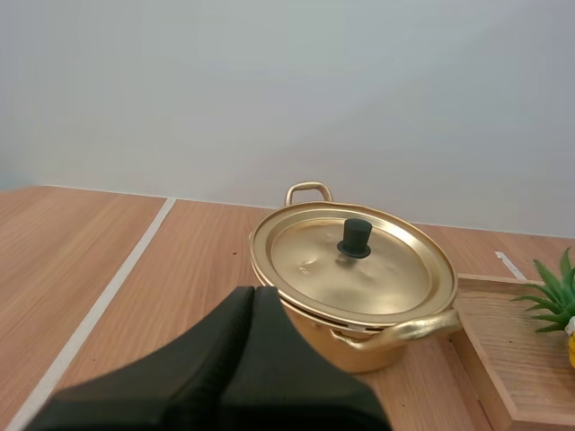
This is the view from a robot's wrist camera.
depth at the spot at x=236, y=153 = 0.459 m
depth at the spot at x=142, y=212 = 0.451 m
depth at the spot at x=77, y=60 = 0.404 m
